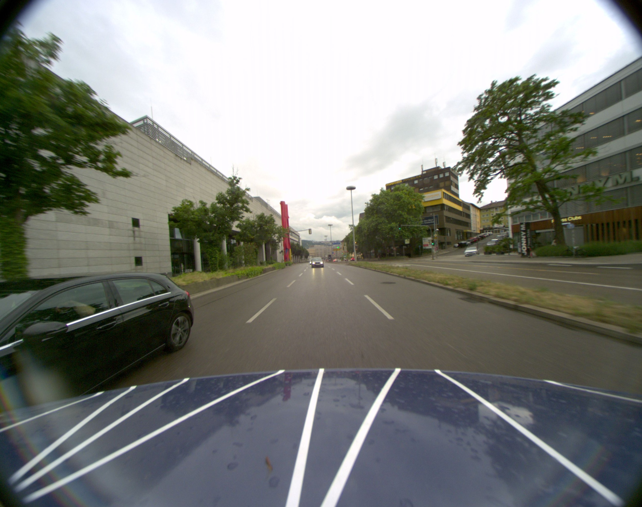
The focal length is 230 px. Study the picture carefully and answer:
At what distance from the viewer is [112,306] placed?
292 cm

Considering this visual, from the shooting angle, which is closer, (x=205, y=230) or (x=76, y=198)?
(x=76, y=198)

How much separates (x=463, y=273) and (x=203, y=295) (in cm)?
1518

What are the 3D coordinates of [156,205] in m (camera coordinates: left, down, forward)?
(14.70, -4.45, 20.03)

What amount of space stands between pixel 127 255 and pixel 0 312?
1851 centimetres

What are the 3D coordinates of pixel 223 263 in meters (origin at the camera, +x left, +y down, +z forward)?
(8.82, 0.63, 20.14)

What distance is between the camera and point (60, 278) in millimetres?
12512

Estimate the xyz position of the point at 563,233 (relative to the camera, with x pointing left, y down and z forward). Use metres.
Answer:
(-23.32, -2.15, 21.79)

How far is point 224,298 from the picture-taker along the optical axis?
364 inches

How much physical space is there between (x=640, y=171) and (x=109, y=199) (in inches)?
1704

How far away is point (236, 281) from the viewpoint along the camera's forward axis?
14124 mm

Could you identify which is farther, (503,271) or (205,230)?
(205,230)

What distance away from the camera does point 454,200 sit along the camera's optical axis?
71.6 metres

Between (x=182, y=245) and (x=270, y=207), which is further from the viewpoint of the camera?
(x=270, y=207)

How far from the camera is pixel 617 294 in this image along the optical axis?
705 centimetres

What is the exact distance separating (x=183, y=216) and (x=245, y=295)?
11.6m

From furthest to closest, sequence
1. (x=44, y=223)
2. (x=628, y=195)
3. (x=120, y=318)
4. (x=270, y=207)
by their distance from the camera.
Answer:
(x=270, y=207), (x=628, y=195), (x=44, y=223), (x=120, y=318)

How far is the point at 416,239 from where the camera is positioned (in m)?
60.6

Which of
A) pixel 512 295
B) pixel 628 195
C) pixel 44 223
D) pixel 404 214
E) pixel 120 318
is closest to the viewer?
pixel 120 318

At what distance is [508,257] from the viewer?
83.8 ft

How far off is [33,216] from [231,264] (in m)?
13.4

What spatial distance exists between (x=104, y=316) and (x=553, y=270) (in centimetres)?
1987

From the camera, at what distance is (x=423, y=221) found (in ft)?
218
